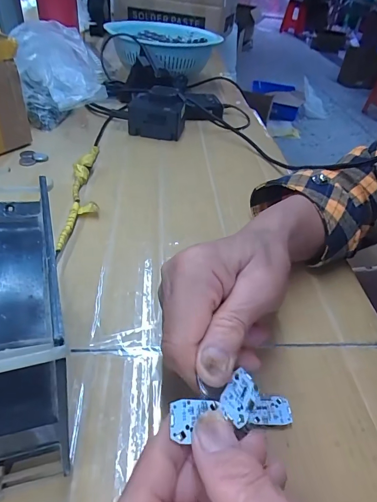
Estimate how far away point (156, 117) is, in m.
0.49
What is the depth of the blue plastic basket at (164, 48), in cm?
68.9
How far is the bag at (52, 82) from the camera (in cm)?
49.1
